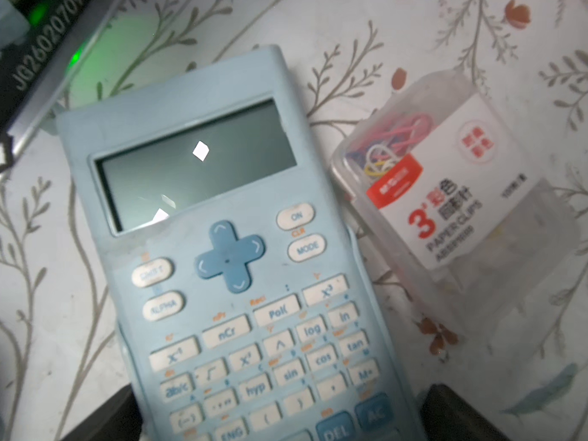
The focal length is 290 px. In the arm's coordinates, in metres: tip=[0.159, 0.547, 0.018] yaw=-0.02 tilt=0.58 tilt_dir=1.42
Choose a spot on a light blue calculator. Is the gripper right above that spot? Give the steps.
Light blue calculator: pixel (277, 402)
Where the gripper would land: (283, 401)
Offset right in the picture: about -0.003 m
Offset up in the picture: about 0.004 m
Picture right, in the arm's axes = (cos(yaw), sin(yaw)) = (cos(-0.02), sin(-0.02)) = (1.000, -0.020)
Picture up, in the arm's axes = (-sin(yaw), cos(yaw)) = (0.020, 1.000)
Move = offset right * picture right + offset up * picture up = -0.003 * (1.000, -0.020) + 0.004 * (0.020, 1.000) = (-0.003, 0.004) m
Goal = tip + move = (0.159, 0.547) + (-0.003, 0.004) = (0.156, 0.551) m
Length of the move = sqrt((-0.003)^2 + 0.004^2) = 0.005 m
Lined up (within 0.02 m)? 0.005 < 0.02, so yes
